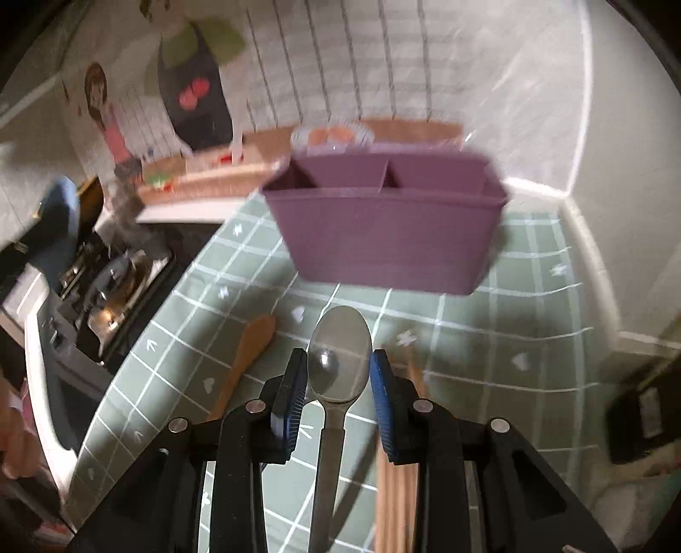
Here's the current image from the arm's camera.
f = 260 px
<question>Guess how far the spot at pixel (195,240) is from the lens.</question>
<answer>Around 35.8 centimetres.</answer>
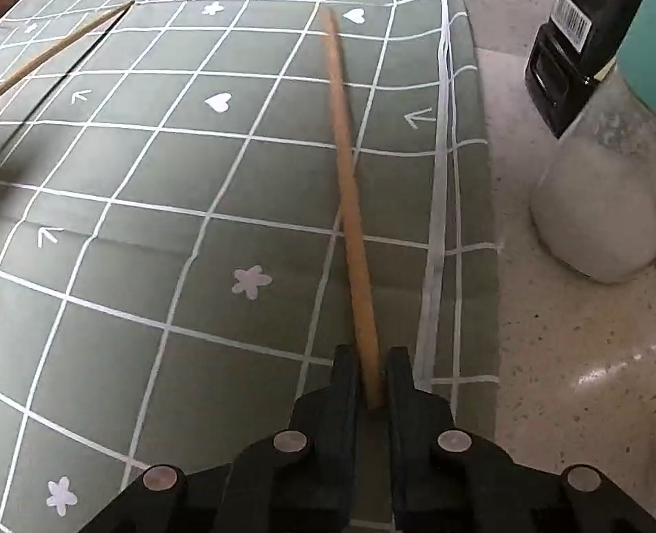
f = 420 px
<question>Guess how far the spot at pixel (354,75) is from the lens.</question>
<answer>Around 20.5 centimetres.</answer>
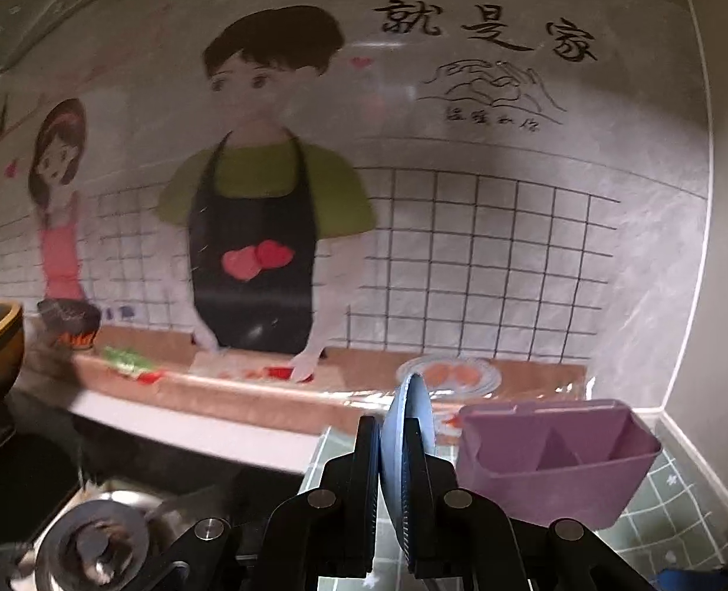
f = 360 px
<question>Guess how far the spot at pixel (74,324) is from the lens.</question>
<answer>Around 47.1 centimetres.</answer>
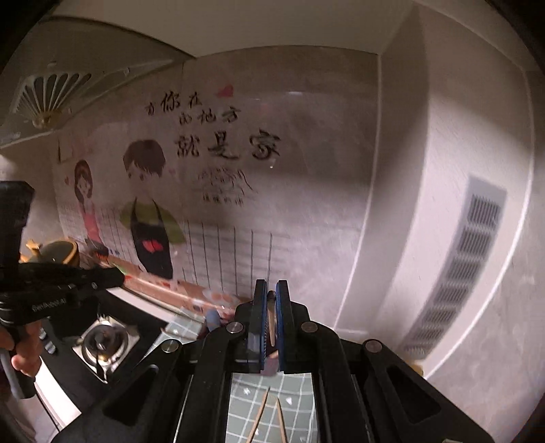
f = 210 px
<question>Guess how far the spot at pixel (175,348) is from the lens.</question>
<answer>Around 6.1 centimetres.</answer>
